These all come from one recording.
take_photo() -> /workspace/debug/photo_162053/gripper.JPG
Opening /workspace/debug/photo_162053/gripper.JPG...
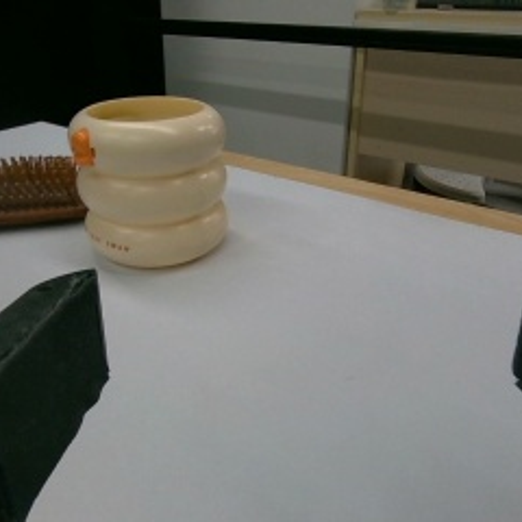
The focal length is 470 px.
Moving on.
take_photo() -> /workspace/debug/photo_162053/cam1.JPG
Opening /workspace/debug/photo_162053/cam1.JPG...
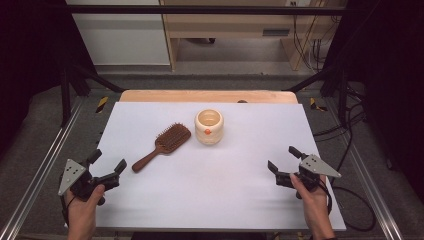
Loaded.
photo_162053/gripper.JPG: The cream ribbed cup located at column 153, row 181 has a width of 9.6 centimetres.
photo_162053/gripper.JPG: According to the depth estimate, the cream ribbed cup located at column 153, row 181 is 29.3 centimetres from the camera.
